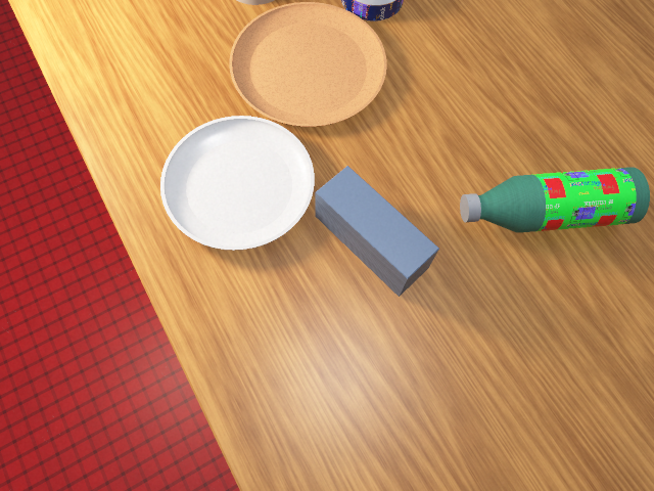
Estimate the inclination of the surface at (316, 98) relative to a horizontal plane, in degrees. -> Approximately 0 deg.
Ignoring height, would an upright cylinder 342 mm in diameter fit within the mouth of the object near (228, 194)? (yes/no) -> No.
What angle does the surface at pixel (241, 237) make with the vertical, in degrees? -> Approximately 69 deg.
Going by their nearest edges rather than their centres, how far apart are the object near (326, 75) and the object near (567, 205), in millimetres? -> Approximately 162 mm.
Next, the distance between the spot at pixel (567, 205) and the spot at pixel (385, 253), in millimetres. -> Approximately 198 mm.
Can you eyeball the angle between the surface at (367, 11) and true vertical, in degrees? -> Approximately 0 deg.
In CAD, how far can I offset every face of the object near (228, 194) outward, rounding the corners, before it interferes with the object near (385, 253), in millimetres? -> Approximately 8 mm.
